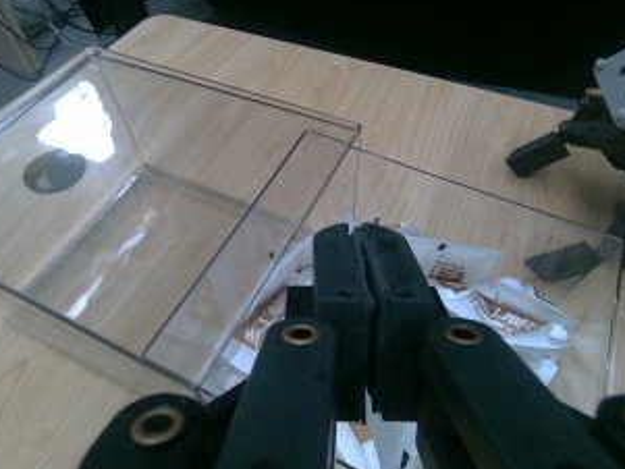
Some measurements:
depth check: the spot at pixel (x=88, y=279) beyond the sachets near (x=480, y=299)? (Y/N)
Y
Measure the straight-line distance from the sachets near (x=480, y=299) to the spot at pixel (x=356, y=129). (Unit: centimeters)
11cm
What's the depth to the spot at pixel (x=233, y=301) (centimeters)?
21cm
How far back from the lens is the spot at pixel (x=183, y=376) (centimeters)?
16cm
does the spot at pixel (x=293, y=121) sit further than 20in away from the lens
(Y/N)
N
